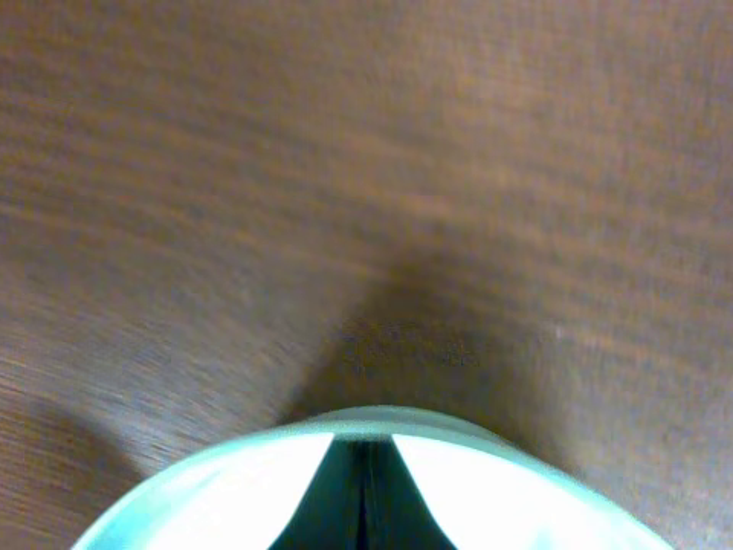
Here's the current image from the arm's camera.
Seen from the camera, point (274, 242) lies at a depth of 120 mm.
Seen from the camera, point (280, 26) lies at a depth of 118 mm.
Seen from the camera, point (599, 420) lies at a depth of 112 mm.
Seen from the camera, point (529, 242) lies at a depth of 113 mm.
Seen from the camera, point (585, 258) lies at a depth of 112 mm.
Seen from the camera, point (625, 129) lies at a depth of 110 mm.
